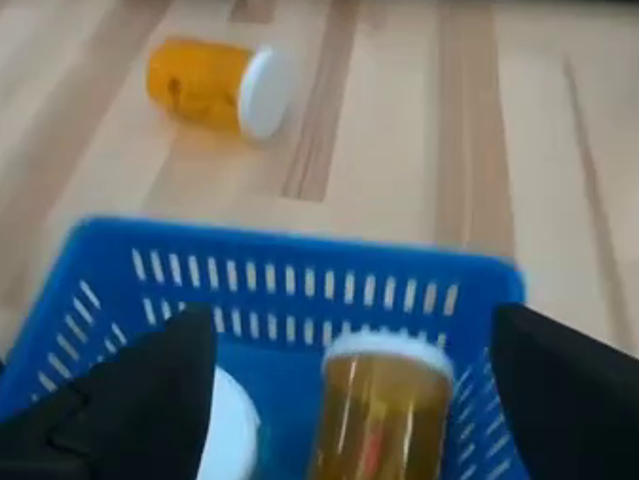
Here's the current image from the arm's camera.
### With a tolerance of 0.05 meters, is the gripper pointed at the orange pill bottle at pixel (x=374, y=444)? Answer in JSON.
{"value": false}

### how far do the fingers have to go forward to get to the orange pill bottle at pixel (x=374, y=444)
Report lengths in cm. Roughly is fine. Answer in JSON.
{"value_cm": 5}

